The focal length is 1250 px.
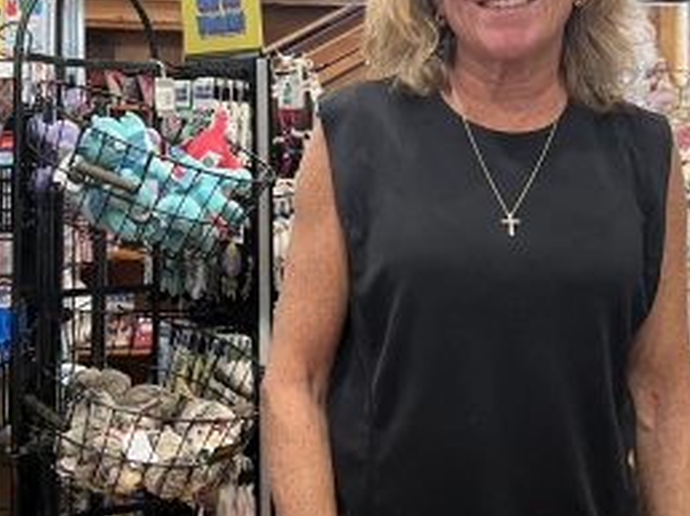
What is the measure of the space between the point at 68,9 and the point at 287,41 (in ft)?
13.9

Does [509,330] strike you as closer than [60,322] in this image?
Yes

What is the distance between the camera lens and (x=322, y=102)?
4.33ft

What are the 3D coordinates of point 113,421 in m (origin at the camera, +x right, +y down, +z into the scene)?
(-0.37, 0.26, 2.10)

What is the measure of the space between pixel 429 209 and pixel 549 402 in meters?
0.23

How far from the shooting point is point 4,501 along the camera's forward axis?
285 cm

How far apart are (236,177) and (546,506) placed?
0.96 metres

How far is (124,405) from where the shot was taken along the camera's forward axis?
83.7 inches

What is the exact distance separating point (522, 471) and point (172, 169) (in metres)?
0.94

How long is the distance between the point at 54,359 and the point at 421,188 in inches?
46.0

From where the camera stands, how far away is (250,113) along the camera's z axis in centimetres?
233

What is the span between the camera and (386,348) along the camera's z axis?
1.26 meters

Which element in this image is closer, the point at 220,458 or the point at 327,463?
the point at 327,463

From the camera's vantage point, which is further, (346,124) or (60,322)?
(60,322)

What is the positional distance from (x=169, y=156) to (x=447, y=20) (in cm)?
80

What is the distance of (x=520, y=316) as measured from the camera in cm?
124

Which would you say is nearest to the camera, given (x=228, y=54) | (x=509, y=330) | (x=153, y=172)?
(x=509, y=330)

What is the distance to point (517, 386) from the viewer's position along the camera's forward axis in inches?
49.1

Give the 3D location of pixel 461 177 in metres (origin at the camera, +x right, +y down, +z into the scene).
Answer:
(0.12, -0.08, 1.27)

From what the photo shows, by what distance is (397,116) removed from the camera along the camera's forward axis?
1.31 m

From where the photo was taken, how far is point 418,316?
4.07ft

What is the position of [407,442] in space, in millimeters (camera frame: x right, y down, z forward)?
(64, 184, 1270)

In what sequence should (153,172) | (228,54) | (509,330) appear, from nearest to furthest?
(509,330) → (153,172) → (228,54)
